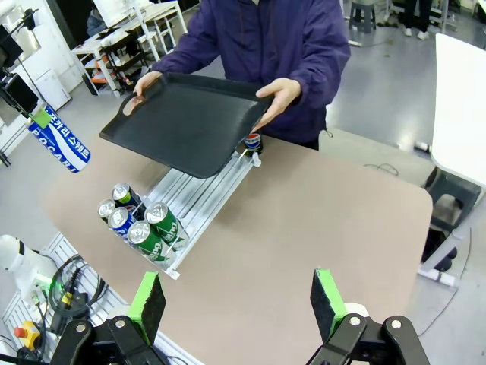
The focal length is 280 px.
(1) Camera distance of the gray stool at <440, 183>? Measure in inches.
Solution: 45.8 inches
